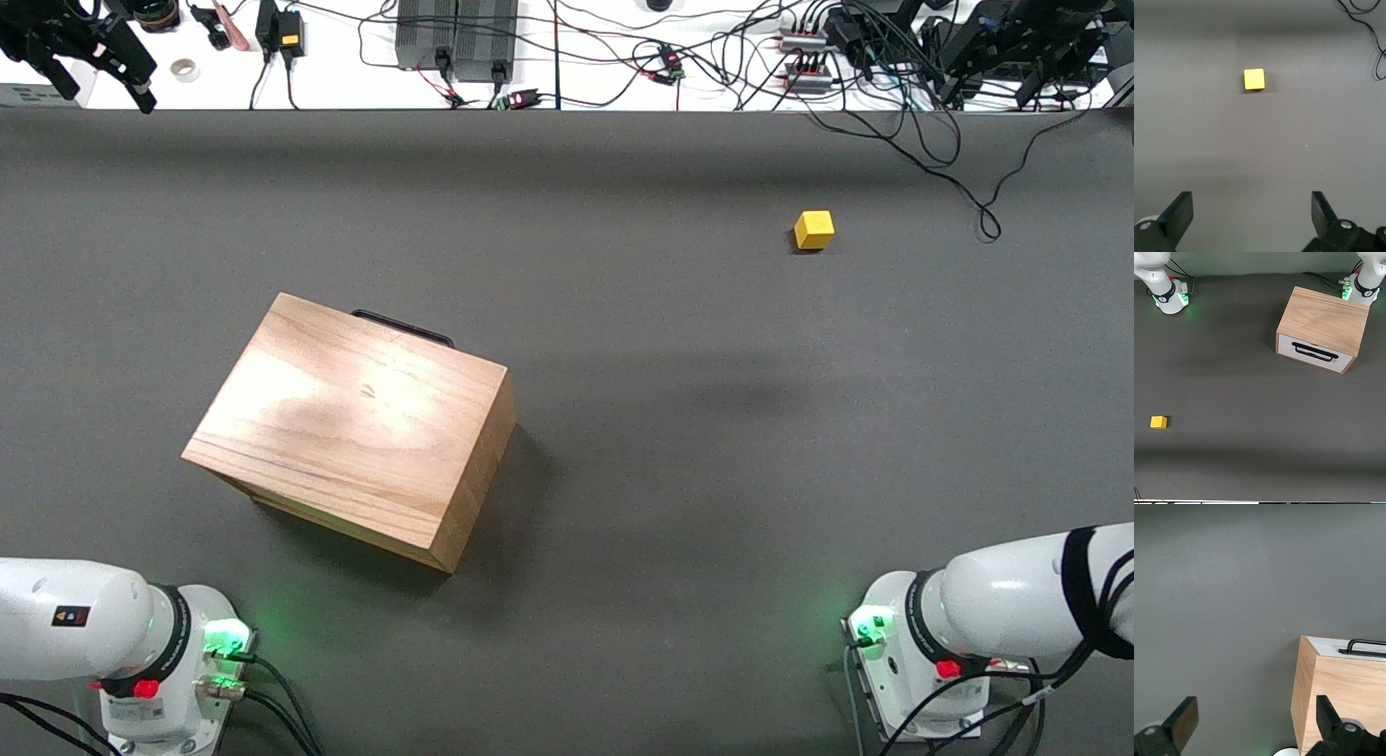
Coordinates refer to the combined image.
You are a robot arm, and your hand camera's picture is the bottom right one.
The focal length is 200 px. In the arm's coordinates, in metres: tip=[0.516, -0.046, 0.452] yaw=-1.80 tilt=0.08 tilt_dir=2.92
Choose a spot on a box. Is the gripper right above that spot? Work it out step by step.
Box: pixel (1368, 698)
Where the gripper would land: (1267, 627)
Offset right in the image ≈ 0.221 m
Offset up in the image ≈ -0.131 m
Image right, in the arm's axes = (cos(yaw), sin(yaw)) = (cos(-1.80), sin(-1.80)) = (-0.227, -0.974)
Image up, in the arm's axes = (-sin(yaw), cos(yaw)) = (0.974, -0.227)
Move = offset right × image right + offset up × image up = 0.221 × (-0.227, -0.974) + (-0.131) × (0.974, -0.227) = (-0.178, -0.186) m
Target = tip + move = (0.516, -0.046) + (-0.178, -0.186) = (0.338, -0.232) m
Distance to move = √((-0.178)² + (-0.186)²) = 0.257 m
Lined up (within 0.02 m)? 0.257 ≥ 0.02, so no
